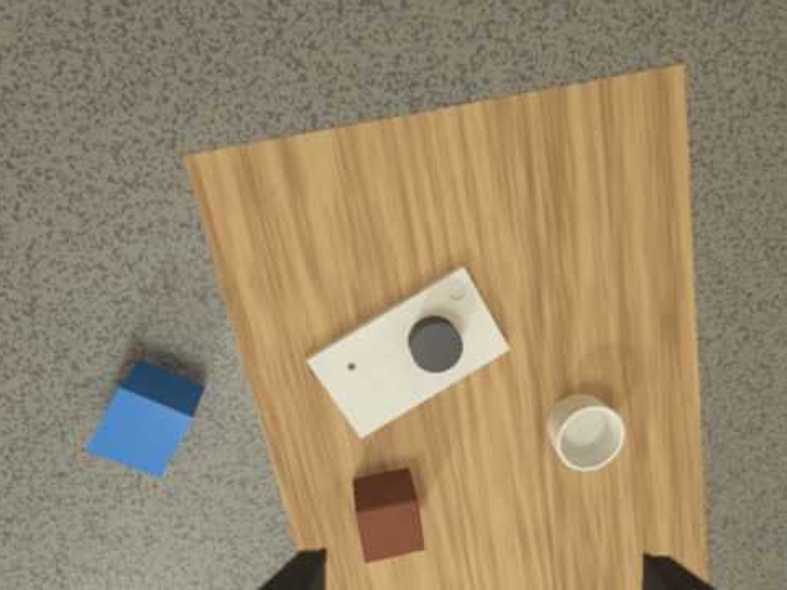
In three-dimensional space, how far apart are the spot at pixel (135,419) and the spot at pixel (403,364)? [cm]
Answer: about 15.7 cm
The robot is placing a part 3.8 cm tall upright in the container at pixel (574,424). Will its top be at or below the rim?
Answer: no
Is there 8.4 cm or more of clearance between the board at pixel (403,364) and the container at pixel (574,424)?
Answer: no
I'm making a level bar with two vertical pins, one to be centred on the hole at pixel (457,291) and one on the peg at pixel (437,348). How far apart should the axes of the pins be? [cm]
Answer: about 3.5 cm
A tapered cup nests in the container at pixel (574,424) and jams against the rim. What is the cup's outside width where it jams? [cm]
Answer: about 4.4 cm
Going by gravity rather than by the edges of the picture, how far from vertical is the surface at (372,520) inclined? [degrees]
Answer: about 89°
